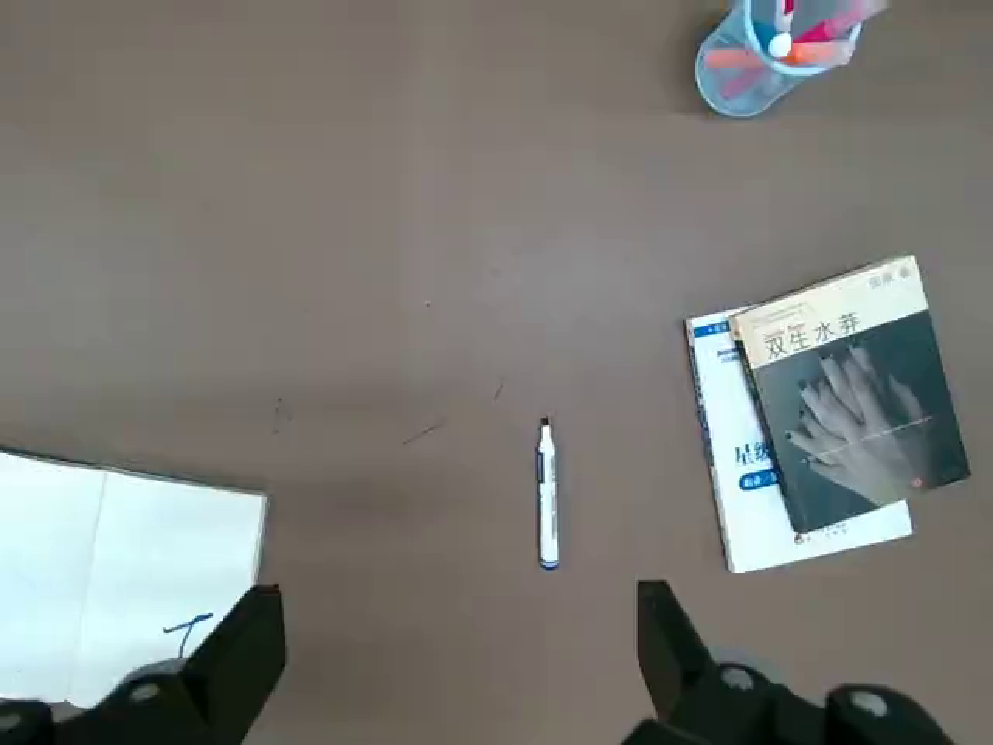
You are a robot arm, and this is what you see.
To grab the slim white marker pen, do I steer left or right?
=> Looks like right.
How far in front of the tool tip does the slim white marker pen sit along the tool axis, ignoring sideways offset in inches? Round it.
=> 15 in.
